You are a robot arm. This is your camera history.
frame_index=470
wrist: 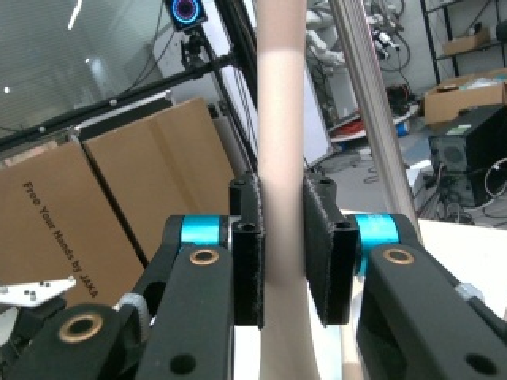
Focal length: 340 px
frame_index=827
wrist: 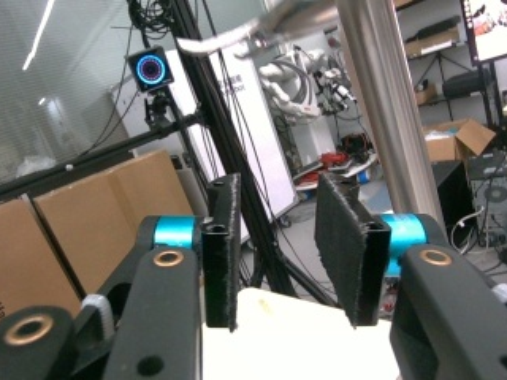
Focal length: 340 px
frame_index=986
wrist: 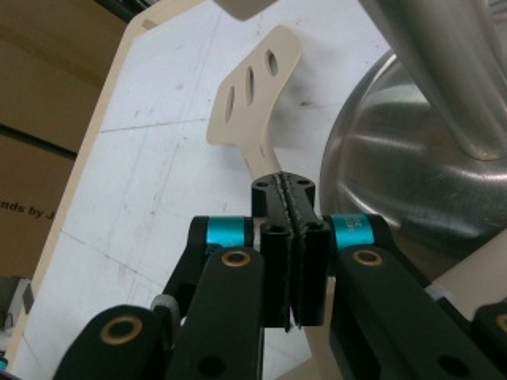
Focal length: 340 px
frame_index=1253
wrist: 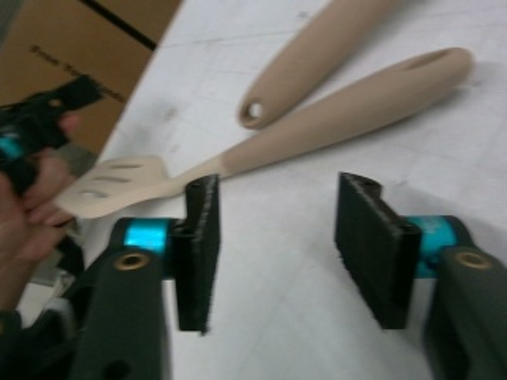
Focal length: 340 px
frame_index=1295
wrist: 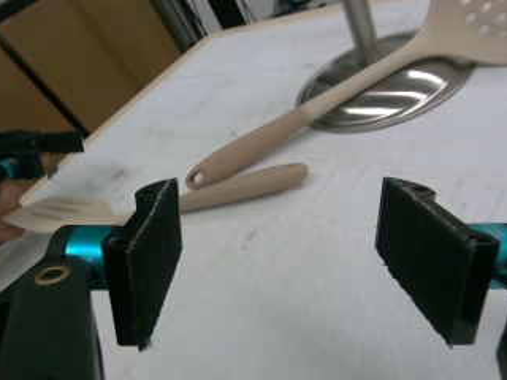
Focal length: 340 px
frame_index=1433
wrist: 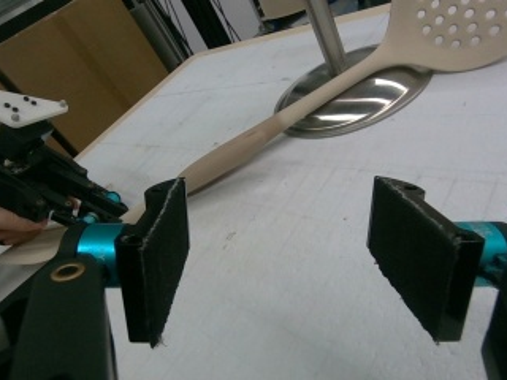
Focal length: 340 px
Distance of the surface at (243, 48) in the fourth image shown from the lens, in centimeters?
approximately 25 centimeters
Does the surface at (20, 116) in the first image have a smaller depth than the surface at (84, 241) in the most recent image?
no
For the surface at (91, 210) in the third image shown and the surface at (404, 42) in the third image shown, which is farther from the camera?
the surface at (91, 210) in the third image shown
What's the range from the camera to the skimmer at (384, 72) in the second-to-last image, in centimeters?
approximately 26 centimeters
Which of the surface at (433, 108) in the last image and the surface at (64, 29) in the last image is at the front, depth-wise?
the surface at (433, 108) in the last image
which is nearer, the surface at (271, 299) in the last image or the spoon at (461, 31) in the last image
the surface at (271, 299) in the last image
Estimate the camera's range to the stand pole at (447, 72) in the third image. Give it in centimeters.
approximately 8 centimeters
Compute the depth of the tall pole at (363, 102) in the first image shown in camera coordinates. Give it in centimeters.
approximately 23 centimeters
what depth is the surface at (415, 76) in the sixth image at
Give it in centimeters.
approximately 28 centimeters
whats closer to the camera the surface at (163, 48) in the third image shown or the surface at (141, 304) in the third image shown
the surface at (141, 304) in the third image shown
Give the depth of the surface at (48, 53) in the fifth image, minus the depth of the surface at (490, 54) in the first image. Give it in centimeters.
-93 centimeters
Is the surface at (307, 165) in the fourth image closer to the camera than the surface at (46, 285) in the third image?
yes
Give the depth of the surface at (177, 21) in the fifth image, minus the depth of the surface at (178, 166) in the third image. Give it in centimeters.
176 centimeters
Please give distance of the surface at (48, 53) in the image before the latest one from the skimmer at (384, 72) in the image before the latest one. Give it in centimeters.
approximately 186 centimeters
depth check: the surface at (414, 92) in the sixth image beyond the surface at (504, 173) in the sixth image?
yes
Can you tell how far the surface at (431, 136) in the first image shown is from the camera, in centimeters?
approximately 158 centimeters
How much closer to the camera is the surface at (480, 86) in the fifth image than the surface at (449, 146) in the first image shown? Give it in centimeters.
128 centimeters
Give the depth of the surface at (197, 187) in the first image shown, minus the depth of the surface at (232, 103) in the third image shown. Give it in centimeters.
191 centimeters
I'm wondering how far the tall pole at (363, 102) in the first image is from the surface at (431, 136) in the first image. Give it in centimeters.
approximately 155 centimeters
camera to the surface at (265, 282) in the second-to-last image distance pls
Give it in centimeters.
approximately 21 centimeters
